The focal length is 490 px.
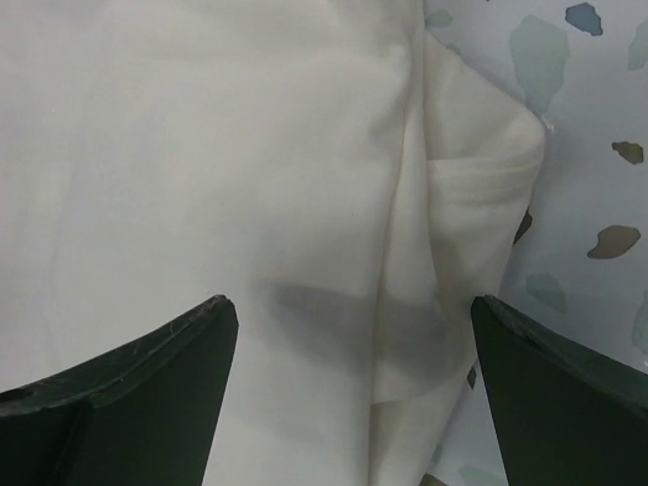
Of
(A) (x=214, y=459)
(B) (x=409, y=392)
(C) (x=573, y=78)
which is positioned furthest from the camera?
(A) (x=214, y=459)

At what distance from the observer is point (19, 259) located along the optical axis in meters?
0.240

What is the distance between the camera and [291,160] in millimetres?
157

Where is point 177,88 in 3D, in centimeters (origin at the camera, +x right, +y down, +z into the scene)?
(-5.2, -5.5, 17.7)

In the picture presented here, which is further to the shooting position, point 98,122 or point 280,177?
point 98,122

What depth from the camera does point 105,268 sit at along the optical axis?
20.9 cm

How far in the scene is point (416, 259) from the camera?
5.71 inches

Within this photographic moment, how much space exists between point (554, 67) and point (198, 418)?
0.432 feet

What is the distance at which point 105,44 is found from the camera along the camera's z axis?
0.193m

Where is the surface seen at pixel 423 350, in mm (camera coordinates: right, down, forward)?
(31, 34, 152)

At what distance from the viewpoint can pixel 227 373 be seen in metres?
0.141

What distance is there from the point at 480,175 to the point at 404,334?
0.054 meters

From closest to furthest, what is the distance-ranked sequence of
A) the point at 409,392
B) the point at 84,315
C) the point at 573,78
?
the point at 573,78 → the point at 409,392 → the point at 84,315

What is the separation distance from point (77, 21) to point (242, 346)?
0.144m

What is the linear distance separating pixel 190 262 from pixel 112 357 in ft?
0.302

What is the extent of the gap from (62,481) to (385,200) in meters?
0.104

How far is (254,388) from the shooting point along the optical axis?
181 mm

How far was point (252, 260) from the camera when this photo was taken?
0.558 ft

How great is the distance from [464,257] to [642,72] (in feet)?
0.225

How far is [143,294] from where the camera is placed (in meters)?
0.204

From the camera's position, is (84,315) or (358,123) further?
(84,315)

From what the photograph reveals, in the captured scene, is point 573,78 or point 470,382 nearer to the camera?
point 573,78

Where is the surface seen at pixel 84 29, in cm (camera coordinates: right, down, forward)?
(-9.4, -8.4, 19.7)
